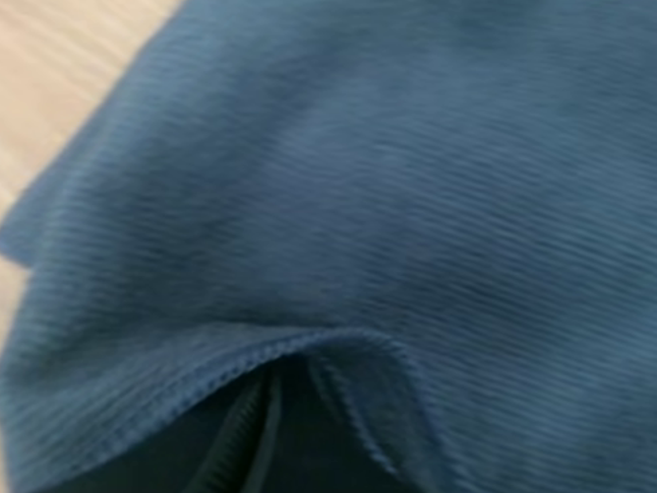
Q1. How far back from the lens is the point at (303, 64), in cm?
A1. 14.9 cm

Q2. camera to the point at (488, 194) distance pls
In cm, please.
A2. 14.5 cm

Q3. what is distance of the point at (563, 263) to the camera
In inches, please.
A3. 5.6 in

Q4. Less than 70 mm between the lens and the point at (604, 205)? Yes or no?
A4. no

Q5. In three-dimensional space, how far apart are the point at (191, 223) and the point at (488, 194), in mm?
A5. 81 mm

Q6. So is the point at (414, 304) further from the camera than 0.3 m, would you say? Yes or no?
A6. no

